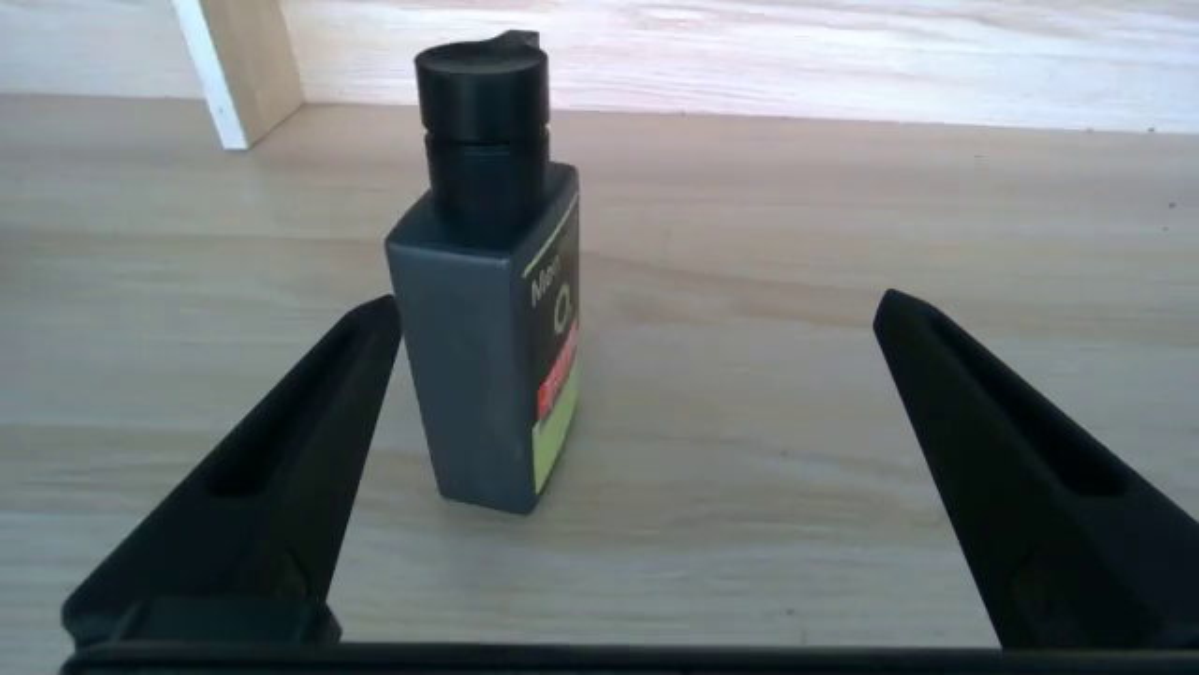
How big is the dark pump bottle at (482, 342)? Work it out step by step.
Real size ~ 14.2 cm
Opposite edges: (482, 42), (482, 505)
Size in pixels = 505 - 42 = 463 px
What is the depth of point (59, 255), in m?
0.326
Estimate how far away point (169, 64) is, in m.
0.492
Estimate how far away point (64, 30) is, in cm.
48.3
